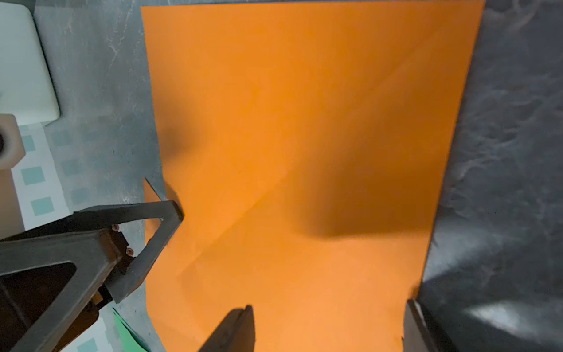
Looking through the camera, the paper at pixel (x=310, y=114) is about 11 centimetres away.
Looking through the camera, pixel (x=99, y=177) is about 39 centimetres away.
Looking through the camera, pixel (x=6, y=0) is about 47 centimetres away.
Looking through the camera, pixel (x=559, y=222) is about 6 centimetres away.
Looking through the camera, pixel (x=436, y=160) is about 8 centimetres away.
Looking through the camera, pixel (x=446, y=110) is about 7 centimetres away.
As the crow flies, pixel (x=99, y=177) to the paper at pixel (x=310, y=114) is 36 centimetres.
